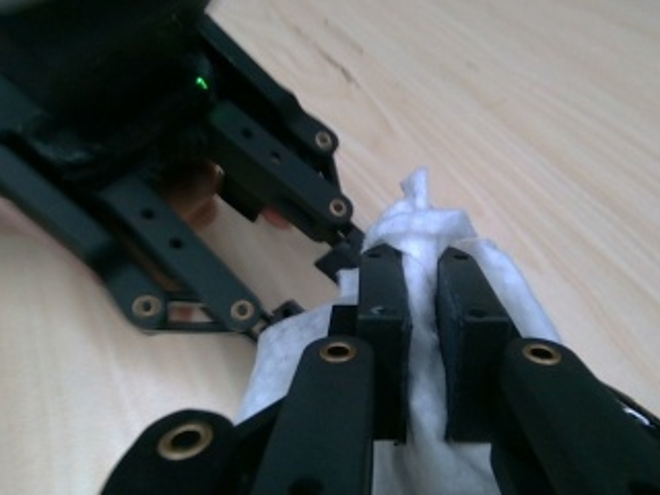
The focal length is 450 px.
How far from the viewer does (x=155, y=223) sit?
11.6 centimetres

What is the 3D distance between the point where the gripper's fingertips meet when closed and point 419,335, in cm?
2.7

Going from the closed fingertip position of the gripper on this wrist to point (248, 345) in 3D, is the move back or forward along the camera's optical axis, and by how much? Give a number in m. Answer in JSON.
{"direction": "forward", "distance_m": 0.073}

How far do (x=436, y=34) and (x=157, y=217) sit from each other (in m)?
0.291

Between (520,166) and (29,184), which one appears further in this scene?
(520,166)

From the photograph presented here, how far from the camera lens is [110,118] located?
116 millimetres

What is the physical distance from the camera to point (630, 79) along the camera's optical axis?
283mm

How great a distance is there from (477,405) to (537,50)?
31.8 cm

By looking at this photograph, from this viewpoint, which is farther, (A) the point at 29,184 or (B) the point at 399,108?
(B) the point at 399,108

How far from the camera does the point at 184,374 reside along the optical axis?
0.178 m

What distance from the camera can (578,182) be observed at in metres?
0.228

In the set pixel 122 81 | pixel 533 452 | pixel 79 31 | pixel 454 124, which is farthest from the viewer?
pixel 454 124

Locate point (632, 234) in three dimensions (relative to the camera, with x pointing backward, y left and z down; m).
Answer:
(-0.205, -0.147, -0.007)

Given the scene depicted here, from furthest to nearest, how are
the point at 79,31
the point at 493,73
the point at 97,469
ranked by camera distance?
1. the point at 493,73
2. the point at 97,469
3. the point at 79,31

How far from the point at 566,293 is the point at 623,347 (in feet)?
0.100

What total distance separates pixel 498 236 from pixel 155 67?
160 mm

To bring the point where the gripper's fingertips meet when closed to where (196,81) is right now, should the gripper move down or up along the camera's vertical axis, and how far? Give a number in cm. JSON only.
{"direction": "up", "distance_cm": 5.2}

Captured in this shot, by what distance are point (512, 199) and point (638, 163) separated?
81 millimetres

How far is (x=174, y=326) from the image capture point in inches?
4.60

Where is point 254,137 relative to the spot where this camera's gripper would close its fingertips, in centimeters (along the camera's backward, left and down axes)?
(-2.0, 4.0, -3.8)

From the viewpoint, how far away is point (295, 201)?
0.134 metres

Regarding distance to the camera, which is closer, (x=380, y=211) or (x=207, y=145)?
(x=207, y=145)

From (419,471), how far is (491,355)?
0.026 metres

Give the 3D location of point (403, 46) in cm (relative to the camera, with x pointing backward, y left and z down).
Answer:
(-32.2, -5.4, -14.7)

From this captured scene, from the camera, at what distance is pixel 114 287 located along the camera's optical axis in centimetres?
11.2

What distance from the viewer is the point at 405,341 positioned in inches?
2.90

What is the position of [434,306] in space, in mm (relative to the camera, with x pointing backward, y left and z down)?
(-90, -21, 12)
